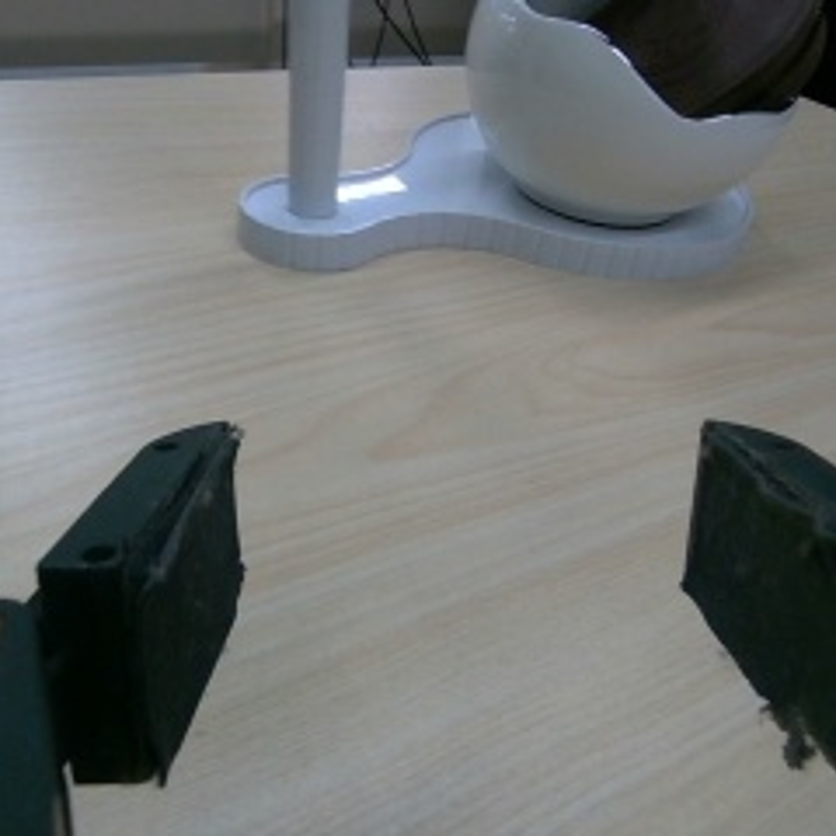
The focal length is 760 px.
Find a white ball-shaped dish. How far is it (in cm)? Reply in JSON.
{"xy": [600, 151], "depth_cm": 27.9}
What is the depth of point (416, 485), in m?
0.20
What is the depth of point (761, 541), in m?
0.08
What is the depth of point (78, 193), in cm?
32.2
